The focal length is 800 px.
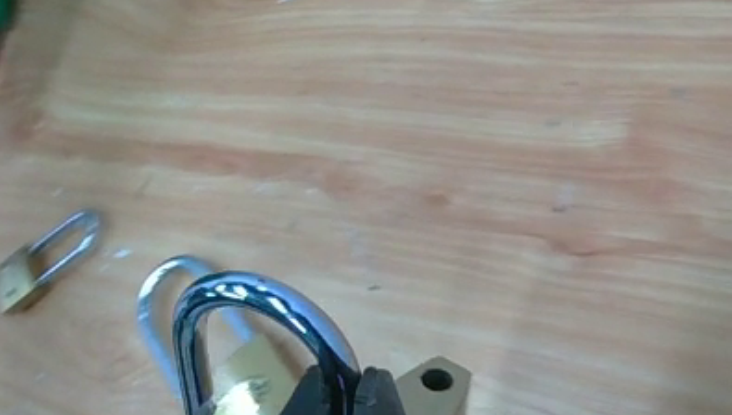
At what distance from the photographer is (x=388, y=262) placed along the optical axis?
32.5 centimetres

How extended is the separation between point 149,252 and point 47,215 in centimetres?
8.7

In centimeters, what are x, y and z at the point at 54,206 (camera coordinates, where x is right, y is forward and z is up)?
(-17.2, 44.6, 0.0)

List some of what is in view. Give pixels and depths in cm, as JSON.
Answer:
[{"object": "brass padlock", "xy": [430, 404], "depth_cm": 16.3}, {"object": "small padlock", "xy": [49, 260], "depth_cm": 43.3}]

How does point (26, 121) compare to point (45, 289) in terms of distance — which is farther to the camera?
point (26, 121)

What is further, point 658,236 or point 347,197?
point 347,197

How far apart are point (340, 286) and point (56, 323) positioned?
17.4cm

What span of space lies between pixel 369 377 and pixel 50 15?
0.440 metres

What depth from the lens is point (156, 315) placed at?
380mm

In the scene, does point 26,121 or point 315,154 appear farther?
point 26,121

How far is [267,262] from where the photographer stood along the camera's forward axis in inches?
14.06

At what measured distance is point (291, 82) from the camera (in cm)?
38.3

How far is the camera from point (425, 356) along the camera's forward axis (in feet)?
0.994

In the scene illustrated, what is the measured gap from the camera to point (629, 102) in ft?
0.967

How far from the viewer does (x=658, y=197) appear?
0.911 feet

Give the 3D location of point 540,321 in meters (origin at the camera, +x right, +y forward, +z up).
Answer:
(0.063, 0.285, -0.041)

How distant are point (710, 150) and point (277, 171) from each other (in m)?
0.186

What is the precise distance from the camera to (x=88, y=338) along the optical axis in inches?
15.77
